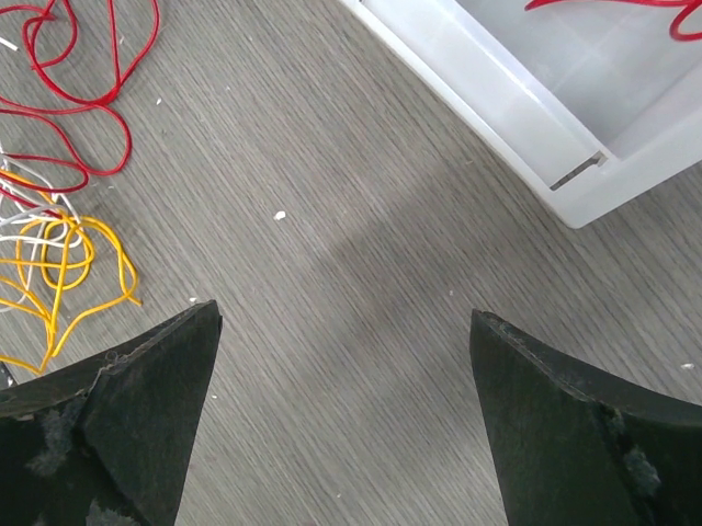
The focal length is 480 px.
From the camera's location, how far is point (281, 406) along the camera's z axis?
0.225 meters

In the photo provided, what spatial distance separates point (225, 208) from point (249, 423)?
4.12 inches

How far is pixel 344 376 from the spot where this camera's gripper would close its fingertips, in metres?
0.074

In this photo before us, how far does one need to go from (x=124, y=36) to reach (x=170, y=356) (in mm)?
182

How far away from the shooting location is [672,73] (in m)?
0.165

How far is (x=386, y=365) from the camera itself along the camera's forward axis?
20.9cm

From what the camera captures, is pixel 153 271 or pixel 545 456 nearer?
pixel 545 456

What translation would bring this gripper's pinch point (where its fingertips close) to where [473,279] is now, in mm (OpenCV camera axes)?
(53, -10, 45)

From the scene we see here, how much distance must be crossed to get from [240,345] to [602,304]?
158mm

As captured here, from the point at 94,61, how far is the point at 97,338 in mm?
139

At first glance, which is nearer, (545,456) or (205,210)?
(545,456)

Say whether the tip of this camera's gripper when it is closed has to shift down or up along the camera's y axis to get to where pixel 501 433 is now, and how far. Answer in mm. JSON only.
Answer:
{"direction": "down", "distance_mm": 25}

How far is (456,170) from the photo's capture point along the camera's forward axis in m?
0.191

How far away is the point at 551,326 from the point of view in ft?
0.621

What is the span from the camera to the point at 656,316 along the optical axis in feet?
0.586

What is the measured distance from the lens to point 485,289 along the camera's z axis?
0.194 m

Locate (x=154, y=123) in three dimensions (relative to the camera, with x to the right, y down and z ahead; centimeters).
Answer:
(-9.3, -6.6, 22.4)

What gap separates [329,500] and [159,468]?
140mm

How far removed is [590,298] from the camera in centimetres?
18.4

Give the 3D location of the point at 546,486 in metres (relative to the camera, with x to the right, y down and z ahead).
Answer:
(0.038, 0.044, 0.092)

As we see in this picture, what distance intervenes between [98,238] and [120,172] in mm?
37

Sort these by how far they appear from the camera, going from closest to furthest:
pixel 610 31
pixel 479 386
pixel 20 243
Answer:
pixel 479 386 < pixel 610 31 < pixel 20 243

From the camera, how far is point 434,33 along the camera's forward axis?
148mm

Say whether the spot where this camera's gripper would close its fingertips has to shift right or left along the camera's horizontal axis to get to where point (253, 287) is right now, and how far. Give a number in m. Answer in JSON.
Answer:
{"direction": "left", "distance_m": 0.042}

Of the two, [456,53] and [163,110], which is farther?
[163,110]

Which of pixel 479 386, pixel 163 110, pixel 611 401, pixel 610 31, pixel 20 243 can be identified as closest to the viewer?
pixel 611 401

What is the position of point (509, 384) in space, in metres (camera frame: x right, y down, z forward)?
(0.038, 0.029, 0.112)
